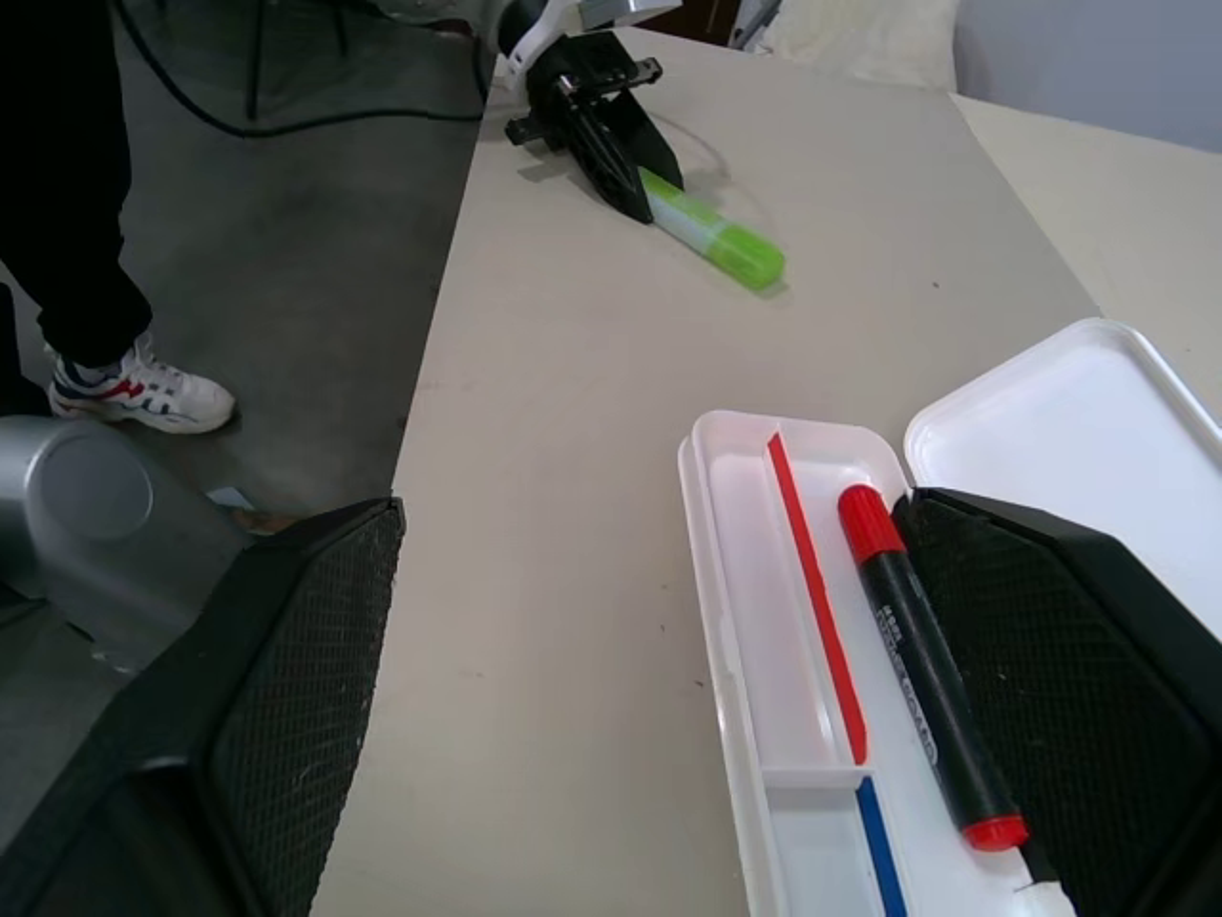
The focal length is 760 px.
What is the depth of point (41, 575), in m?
0.347
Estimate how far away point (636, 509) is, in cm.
29.1
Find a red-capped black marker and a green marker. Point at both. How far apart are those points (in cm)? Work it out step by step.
Red-capped black marker: pixel (982, 807), depth: about 22.2 cm
Green marker: pixel (728, 243), depth: about 41.3 cm
Gap in the image plane: about 22.5 cm
Depth gap = 41.3 - 22.2 = 19.1 cm
Total distance = sqrt(gap in the image plane^2 + depth gap^2) = sqrt(22.5^2 + 19.1^2) = 29.5 cm
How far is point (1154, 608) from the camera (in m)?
0.066
